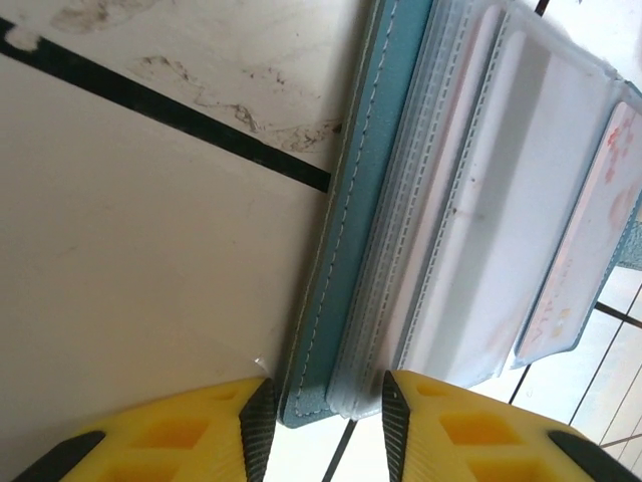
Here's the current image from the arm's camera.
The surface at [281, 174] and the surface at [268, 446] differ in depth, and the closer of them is the surface at [281, 174].
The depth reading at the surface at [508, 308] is 12.1 cm.
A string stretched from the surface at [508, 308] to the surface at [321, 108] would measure 8.6 cm.
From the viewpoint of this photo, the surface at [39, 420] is 6.5 cm away.
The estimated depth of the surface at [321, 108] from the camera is 7.6 cm.
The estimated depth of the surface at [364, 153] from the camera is 7.8 cm.
